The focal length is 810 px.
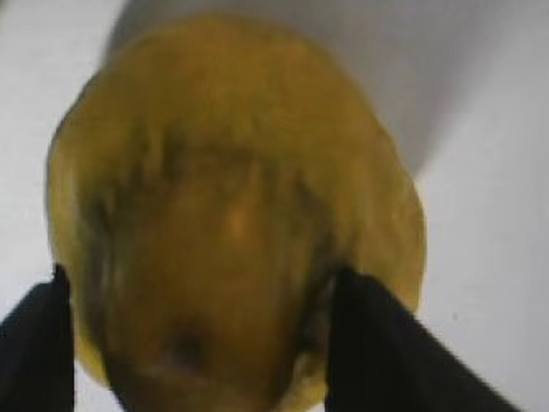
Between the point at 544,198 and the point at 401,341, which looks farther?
the point at 544,198

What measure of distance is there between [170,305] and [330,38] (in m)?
0.081

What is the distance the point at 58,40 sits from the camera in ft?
0.534

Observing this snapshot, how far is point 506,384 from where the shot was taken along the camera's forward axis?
0.206 metres

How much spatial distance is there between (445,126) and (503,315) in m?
0.051

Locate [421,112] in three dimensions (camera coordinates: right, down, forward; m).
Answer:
(0.030, -0.019, 0.170)

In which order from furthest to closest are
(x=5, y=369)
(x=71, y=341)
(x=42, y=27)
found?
(x=42, y=27) → (x=71, y=341) → (x=5, y=369)

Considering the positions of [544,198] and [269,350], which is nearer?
[269,350]

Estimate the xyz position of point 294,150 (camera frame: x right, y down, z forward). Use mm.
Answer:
(3, -8, 119)

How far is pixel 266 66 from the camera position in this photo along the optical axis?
12.6cm

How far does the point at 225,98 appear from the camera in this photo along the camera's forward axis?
0.118 metres

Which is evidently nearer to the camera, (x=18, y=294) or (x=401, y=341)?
(x=401, y=341)

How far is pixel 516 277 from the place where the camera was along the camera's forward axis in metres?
0.190

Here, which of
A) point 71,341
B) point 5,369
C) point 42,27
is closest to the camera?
point 5,369

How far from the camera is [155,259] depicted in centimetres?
10.3

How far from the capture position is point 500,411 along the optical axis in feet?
0.286

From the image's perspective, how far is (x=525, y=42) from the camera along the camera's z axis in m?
0.163

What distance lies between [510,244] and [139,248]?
0.350 feet

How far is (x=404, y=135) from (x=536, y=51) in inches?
1.19

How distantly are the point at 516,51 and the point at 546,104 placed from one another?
13 mm

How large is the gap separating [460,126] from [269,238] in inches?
3.04

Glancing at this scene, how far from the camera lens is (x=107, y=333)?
4.13 inches

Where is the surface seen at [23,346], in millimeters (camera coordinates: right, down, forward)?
(-30, 17, 95)
